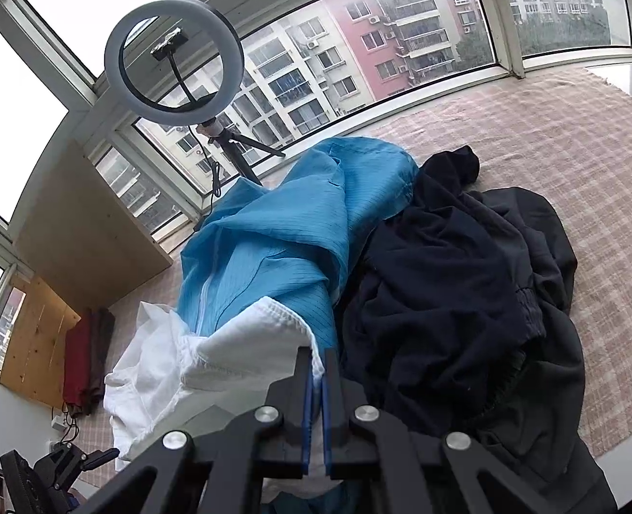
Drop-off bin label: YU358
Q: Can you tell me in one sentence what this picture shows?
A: A gripper is held over a pile of blue, white and dark clothes on a checked cloth beside large windows, with a ring light standing behind them.
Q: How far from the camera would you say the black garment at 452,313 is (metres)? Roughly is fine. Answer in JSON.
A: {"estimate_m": 0.17}
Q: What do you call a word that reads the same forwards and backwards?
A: A word that reads the same in both directions is called a palindrome.
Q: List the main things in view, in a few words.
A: Clothes, ring light, checked cloth, windows, buildings, gripper
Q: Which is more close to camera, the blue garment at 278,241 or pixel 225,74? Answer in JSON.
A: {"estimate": "blue garment at 278,241"}
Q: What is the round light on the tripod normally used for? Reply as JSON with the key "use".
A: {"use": "giving even light for photos or videos"}
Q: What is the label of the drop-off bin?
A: The drop-off bin is labelled YU358.
